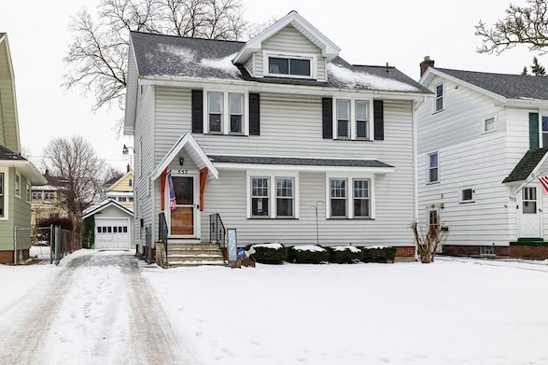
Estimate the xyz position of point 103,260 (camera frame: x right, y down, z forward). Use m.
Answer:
(-6.15, 2.82, 21.78)

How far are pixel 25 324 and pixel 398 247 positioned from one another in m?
14.6

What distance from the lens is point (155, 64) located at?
62.6 ft

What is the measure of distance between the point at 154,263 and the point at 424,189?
13932 mm

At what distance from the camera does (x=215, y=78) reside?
18.8 metres

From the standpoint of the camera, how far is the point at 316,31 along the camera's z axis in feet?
65.8

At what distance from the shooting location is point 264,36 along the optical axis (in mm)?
19676

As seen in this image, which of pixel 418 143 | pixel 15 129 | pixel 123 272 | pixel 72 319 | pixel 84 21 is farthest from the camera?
pixel 84 21

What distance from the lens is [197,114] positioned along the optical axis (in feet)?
62.1

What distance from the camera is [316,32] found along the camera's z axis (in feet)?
65.8

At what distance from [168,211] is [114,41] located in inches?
741

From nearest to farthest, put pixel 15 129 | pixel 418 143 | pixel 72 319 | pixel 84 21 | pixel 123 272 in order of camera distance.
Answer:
1. pixel 72 319
2. pixel 123 272
3. pixel 15 129
4. pixel 418 143
5. pixel 84 21

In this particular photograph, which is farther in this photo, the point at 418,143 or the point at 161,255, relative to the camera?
the point at 418,143

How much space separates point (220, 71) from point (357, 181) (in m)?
5.83

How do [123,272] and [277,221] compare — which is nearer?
[123,272]

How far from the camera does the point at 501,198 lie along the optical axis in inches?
883

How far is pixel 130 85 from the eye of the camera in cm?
2433

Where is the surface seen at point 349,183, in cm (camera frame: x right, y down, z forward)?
(253, 3, 2029)

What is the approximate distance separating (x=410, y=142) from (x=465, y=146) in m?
4.43

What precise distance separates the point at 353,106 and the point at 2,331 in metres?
14.9

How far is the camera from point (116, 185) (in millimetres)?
65086

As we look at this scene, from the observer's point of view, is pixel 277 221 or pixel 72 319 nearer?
pixel 72 319

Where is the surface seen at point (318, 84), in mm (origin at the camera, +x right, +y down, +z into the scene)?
(1489, -3258, 20155)
